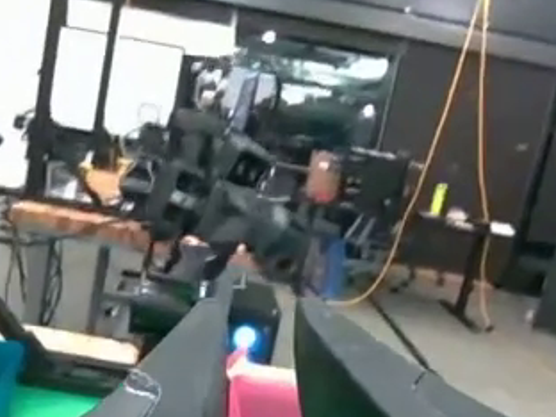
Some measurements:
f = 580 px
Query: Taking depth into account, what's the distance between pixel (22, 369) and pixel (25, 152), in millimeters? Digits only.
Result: 1706
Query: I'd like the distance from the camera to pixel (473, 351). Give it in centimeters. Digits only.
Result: 405.6
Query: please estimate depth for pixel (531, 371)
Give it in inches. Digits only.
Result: 153.0
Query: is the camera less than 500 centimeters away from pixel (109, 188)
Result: Yep.
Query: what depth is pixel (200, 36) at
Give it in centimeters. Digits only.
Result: 474.0
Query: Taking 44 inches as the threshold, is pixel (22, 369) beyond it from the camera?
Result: Nope.
